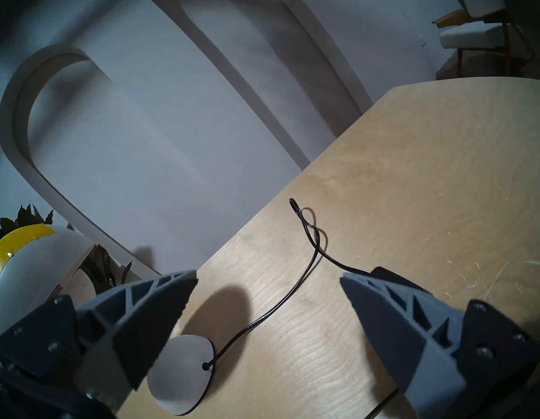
**Question:** Estimate the camera's range to the switch located at column 382, row 271. I need it in centimeters.
**Answer:** ~20.6 cm.

**Question:** Does the spot at column 368, row 144 appear closer to the camera than the spot at column 272, row 353 in this picture? Write 1 for yes and 0 for no.
**Answer:** 0

**Question:** I need to know which of the spot at column 385, row 181 and the spot at column 184, row 75 is farther from the camera.
**Answer:** The spot at column 184, row 75.

**Question:** Report the point-to-point distance between the spot at column 184, row 75 and the spot at column 385, row 181. I need it in centimeters.
**Answer:** ~142.1 cm.

